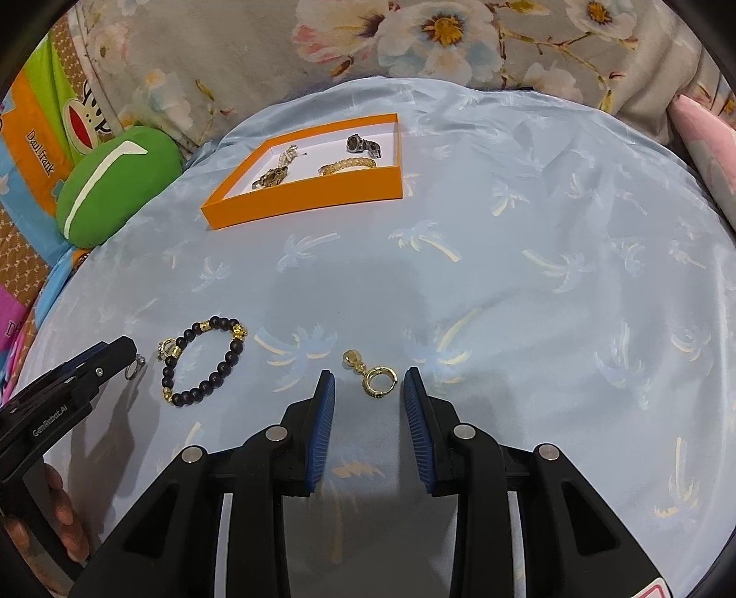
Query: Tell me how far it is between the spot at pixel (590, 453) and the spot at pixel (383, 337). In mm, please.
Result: 121 mm.
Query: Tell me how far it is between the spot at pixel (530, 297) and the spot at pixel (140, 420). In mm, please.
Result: 260 mm.
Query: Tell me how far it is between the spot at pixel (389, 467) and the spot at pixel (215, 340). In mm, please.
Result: 134 mm.
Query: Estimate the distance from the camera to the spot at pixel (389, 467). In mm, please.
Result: 105 mm.
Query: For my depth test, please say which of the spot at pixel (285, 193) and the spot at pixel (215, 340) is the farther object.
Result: The spot at pixel (285, 193).
